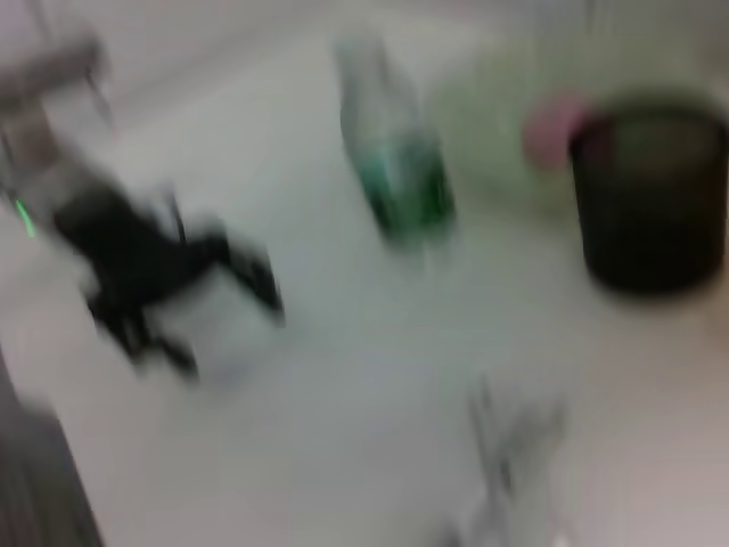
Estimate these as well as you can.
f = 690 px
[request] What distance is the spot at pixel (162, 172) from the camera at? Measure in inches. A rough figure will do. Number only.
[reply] 28
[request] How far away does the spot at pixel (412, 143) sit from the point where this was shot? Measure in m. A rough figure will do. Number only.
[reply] 0.44
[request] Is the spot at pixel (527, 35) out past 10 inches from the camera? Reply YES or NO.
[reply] YES
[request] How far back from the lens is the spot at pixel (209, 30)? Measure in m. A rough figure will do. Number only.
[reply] 0.88
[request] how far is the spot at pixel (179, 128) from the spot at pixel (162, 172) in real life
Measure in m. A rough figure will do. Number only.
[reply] 0.09
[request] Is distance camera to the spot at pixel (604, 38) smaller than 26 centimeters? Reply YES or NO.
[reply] NO
